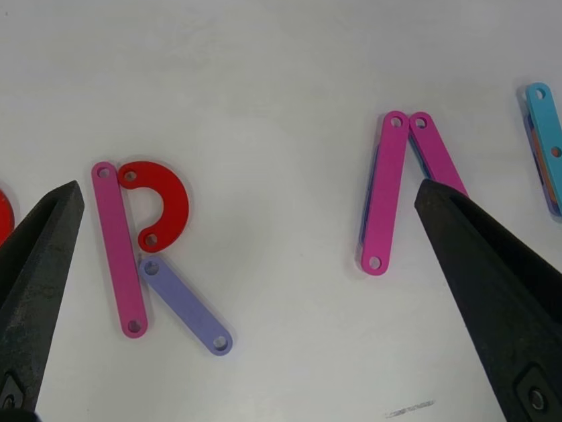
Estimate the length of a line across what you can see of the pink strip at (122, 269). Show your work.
Real size ~ 13.1 cm
Endpoints: (102, 161), (136, 337)
Size in pixels = sqrt((136 - 102)**2 + (337 - 161)**2) = 179 px
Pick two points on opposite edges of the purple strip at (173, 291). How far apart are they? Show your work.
Real size ~ 8.9 cm
Endpoints: (143, 258), (228, 351)
Size in pixels = sqrt((228 - 143)**2 + (351 - 258)**2) = 126 px
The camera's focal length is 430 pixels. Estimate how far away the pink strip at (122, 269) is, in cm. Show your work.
Distance = focal length * real size / size in pixels = 430 * 13.1 / 179 = 31.5 cm
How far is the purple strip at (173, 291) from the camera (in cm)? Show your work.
Distance = focal length * real size / size in pixels = 430 * 8.9 / 126 = 30.4 cm
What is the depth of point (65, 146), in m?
0.33
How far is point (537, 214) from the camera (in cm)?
34.5
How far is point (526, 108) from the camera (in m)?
0.37
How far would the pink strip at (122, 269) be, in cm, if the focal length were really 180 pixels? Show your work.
Distance = focal length * real size / size in pixels = 180 * 13.1 / 179 = 13.2 cm
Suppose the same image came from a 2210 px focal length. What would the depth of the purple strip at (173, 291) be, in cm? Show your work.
Distance = focal length * real size / size in pixels = 2210 * 8.9 / 126 = 156.1 cm
